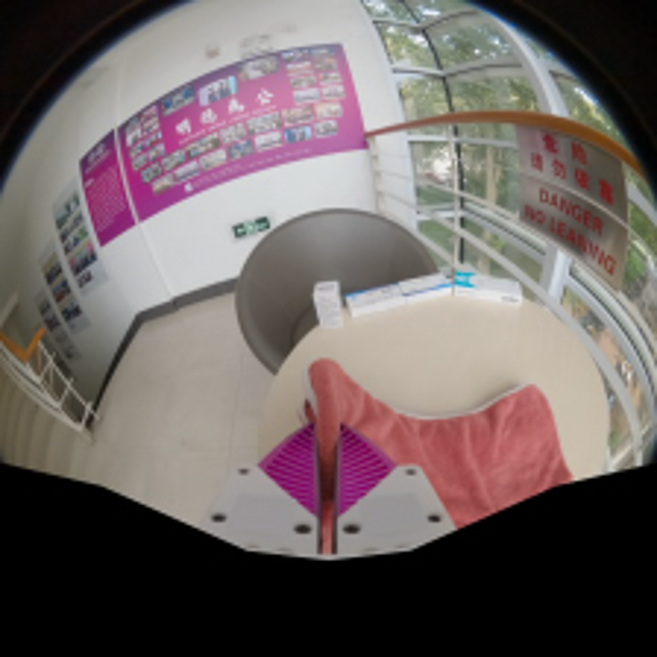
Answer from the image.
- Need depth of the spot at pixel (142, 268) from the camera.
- 2076 millimeters.
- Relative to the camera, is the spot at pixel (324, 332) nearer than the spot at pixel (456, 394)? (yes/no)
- No.
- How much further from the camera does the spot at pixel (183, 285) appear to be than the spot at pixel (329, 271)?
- 1254 millimeters.
